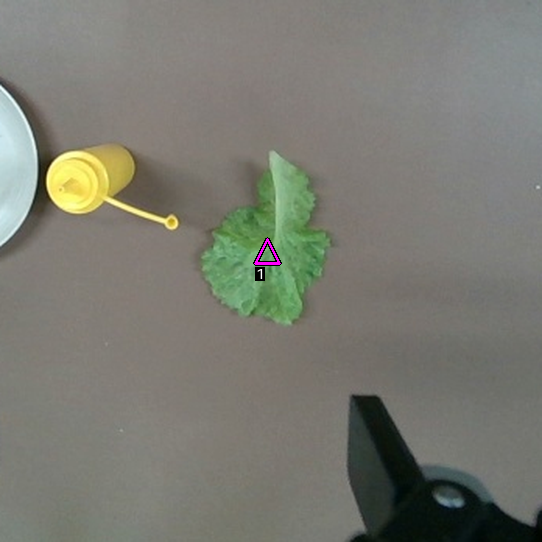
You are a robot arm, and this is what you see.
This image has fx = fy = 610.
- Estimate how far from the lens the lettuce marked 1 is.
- The photo places the lettuce marked 1 at a depth of 577 mm.
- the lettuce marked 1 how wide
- A grasp on the lettuce marked 1 requires a jaw opening of about 108 mm.
